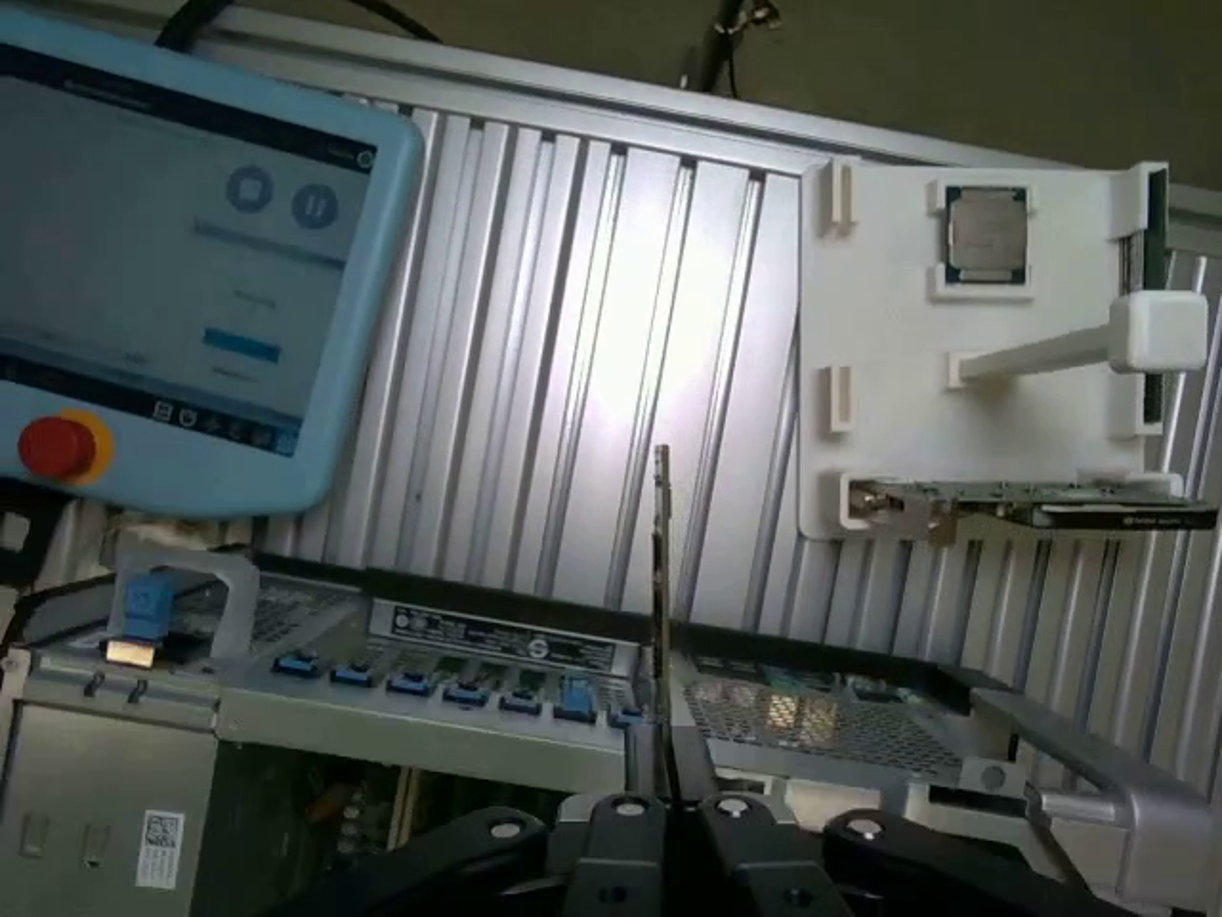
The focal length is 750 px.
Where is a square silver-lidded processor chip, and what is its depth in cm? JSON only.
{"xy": [986, 218], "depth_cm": 40.4}
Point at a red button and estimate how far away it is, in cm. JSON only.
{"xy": [58, 447], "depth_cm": 35.6}
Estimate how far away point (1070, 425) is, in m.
0.416
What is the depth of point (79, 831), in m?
0.246
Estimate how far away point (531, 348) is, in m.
0.415
